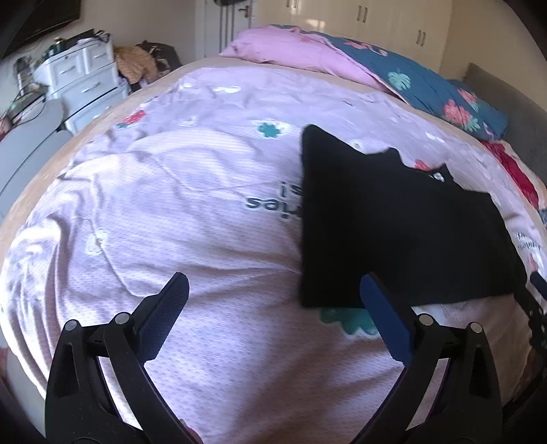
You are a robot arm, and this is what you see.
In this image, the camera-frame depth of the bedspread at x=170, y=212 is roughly 8 inches.
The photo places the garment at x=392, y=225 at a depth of 8 inches.
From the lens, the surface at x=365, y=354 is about 5 inches away.
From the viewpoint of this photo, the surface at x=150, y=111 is 14 inches away.
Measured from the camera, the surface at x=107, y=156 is 9 inches away.
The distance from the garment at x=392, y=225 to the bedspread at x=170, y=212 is 9 inches.
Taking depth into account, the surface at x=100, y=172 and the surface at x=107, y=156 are 1 inch apart.
